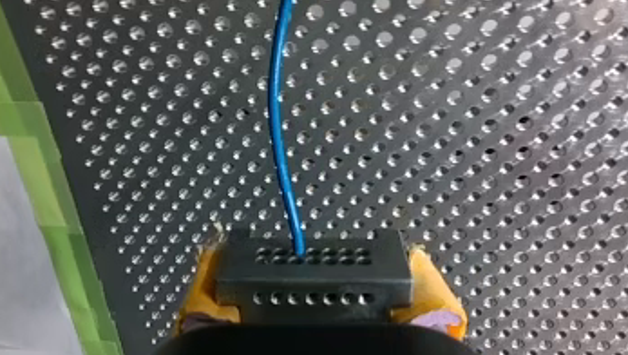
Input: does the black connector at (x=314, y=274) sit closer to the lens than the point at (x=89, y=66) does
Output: Yes.
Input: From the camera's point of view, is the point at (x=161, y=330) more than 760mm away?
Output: No.
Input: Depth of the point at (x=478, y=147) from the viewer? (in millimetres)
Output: ~354mm.
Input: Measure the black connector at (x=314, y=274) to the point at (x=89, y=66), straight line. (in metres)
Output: ~0.321m.
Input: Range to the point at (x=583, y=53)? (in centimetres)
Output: ~31.7cm.
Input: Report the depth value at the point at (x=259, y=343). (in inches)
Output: ~3.2in.
